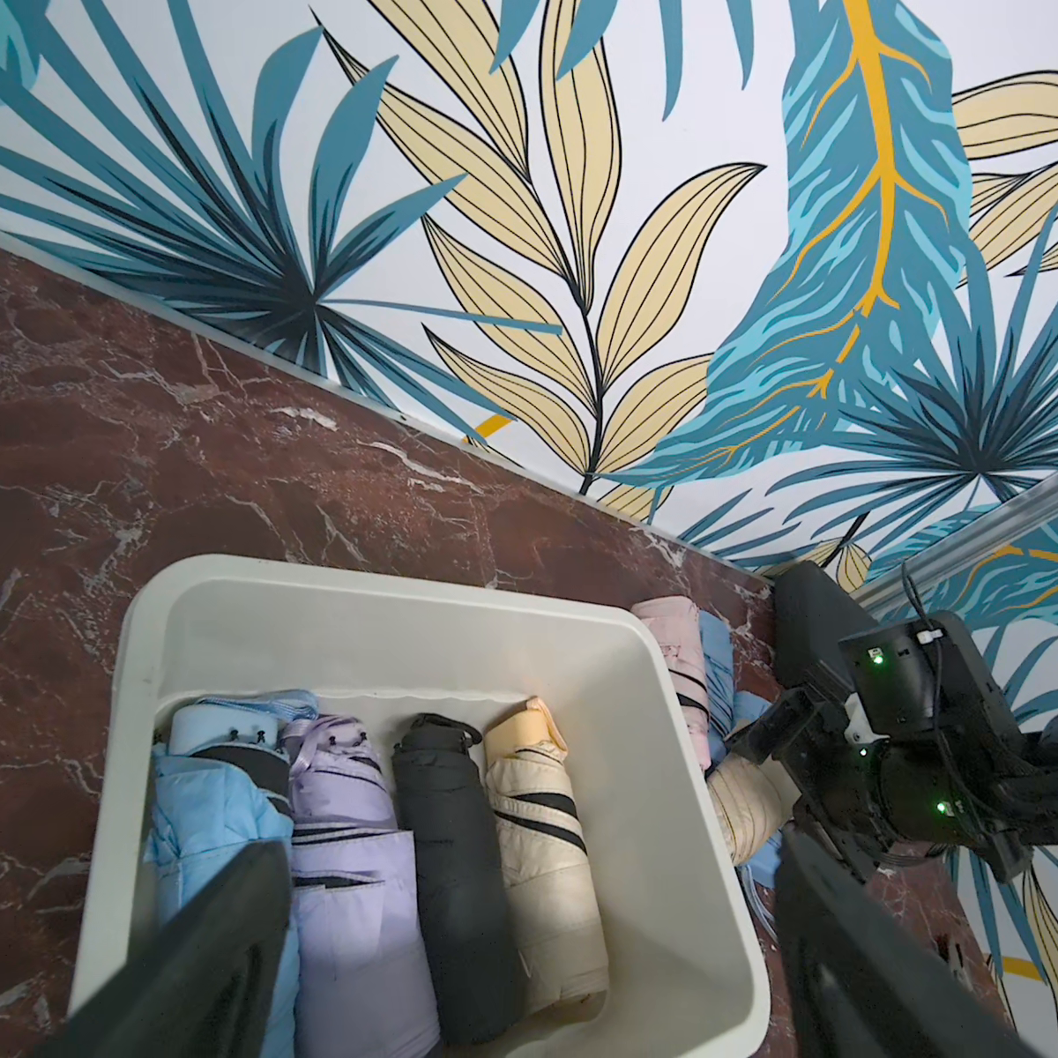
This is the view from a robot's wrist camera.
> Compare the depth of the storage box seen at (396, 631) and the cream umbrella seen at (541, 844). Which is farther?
the cream umbrella
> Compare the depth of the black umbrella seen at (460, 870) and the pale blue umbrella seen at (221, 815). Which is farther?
the black umbrella
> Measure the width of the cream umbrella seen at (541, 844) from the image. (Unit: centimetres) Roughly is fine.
approx. 5cm
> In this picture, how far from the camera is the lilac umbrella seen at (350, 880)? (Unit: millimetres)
approx. 300mm
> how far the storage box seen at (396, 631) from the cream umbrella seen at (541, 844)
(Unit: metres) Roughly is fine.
approx. 0.16m
